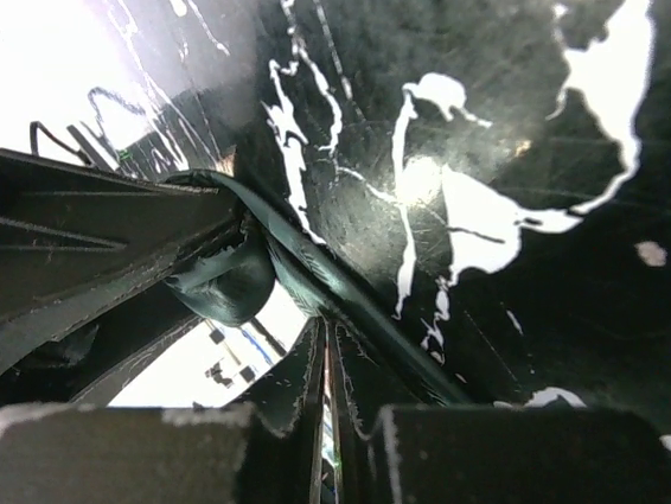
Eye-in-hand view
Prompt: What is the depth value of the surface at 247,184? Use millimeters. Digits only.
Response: 141

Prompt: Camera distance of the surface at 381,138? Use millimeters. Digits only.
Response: 71

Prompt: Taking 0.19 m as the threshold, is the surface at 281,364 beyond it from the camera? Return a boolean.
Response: False

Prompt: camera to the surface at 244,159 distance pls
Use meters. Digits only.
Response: 0.13

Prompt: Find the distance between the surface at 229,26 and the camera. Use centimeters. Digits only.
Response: 9

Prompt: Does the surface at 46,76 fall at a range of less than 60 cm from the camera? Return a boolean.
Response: True

